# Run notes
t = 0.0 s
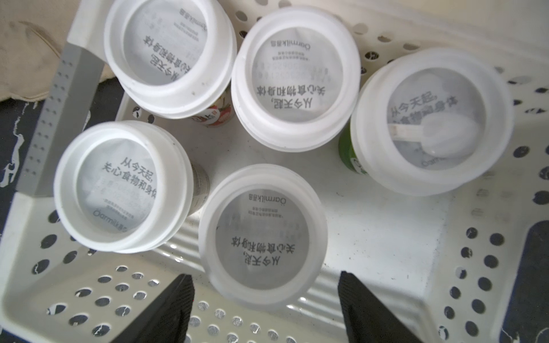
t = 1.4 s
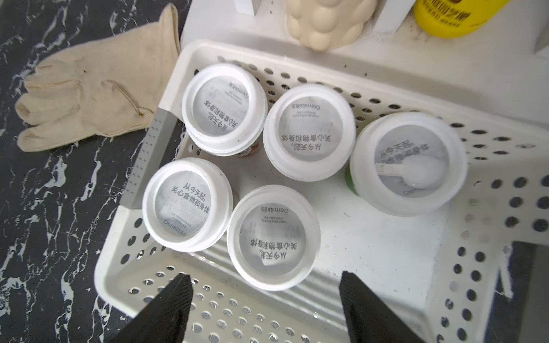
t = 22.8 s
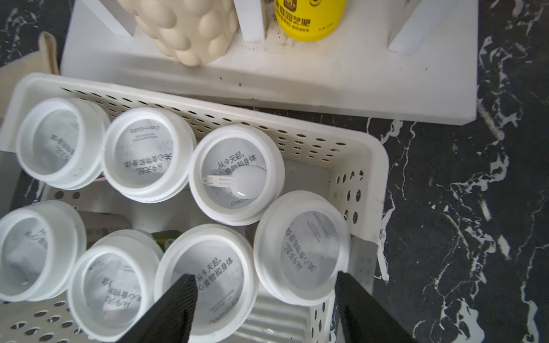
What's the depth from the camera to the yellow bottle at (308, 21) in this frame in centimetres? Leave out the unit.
17.7
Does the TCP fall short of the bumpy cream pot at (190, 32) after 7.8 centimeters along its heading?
Yep
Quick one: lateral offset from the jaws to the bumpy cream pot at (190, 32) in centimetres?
7.1 left
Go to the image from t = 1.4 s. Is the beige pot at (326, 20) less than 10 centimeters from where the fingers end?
Nope
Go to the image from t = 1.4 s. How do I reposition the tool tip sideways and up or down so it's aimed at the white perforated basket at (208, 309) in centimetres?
5.2 left and 8.6 down
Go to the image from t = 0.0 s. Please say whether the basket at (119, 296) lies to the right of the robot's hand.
Nope
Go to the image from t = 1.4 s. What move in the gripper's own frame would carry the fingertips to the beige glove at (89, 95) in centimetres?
24.2 left, 6.1 up and 21.2 forward
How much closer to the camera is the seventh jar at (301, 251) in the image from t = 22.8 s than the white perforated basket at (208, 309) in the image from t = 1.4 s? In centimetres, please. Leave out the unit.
3.8
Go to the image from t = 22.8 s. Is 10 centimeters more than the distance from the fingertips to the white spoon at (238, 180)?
Yep
